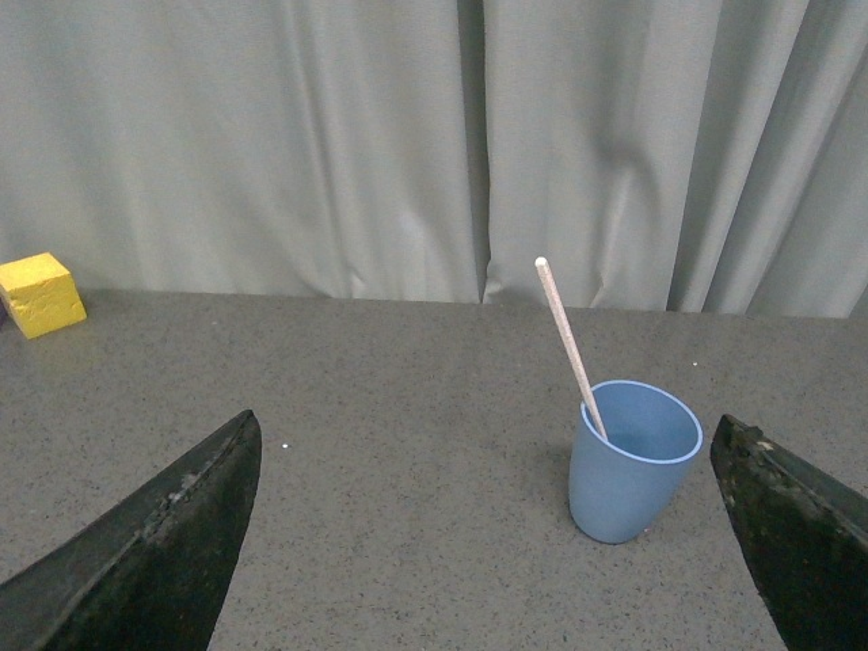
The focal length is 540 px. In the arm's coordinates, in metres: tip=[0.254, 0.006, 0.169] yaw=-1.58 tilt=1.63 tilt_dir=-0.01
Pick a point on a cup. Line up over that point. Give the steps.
Cup: pixel (632, 459)
Where the gripper would land: below the image
Offset right in the image ≈ 0.113 m
Offset up in the image ≈ 0.173 m
Image right, in the arm's axes = (cos(yaw), sin(yaw)) = (cos(-1.58), sin(-1.58)) = (-0.009, -1.000)
Image up, in the arm's axes = (-sin(yaw), cos(yaw)) = (1.000, -0.009)
Move = offset right * image right + offset up * image up = 0.113 * (-0.009, -1.000) + 0.173 * (1.000, -0.009) = (0.172, -0.115) m
Target = tip + move = (0.254, 0.006) + (0.172, -0.115) = (0.426, -0.109) m
Distance to move = sqrt(0.172^2 + (-0.115)^2) = 0.207 m
Lined up before the move (within 0.02 m)? 0.207 >= 0.02, so no
